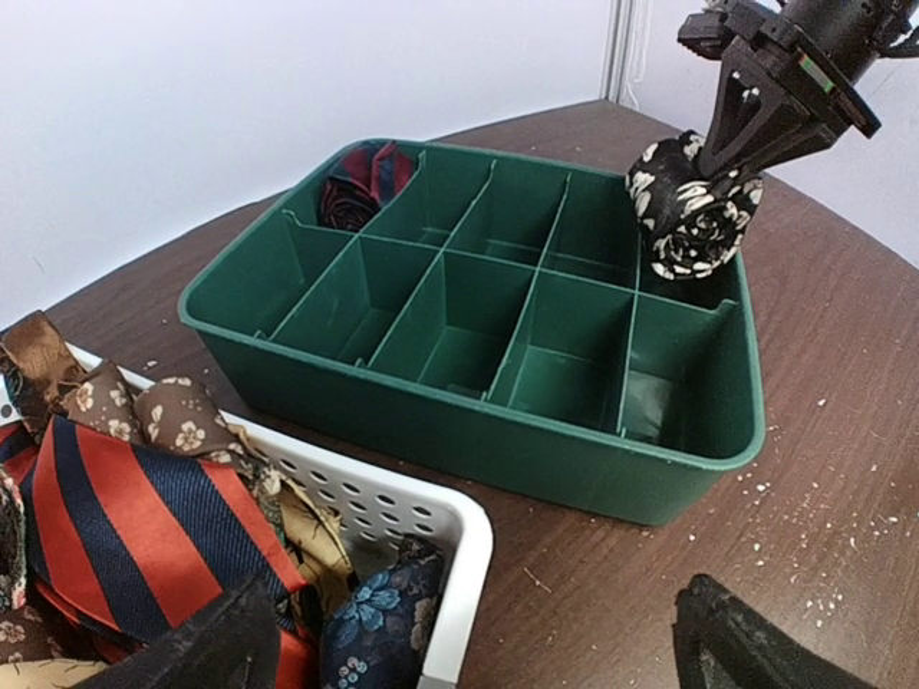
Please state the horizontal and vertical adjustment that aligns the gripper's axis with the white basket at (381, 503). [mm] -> left: 37 mm, down: 39 mm
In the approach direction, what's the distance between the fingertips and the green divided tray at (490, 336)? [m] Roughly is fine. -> 0.25 m
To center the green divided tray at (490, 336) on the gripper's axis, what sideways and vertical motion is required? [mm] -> right: 9 mm, down: 36 mm
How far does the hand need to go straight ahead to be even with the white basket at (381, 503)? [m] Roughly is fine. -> 0.08 m
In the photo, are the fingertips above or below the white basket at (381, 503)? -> below
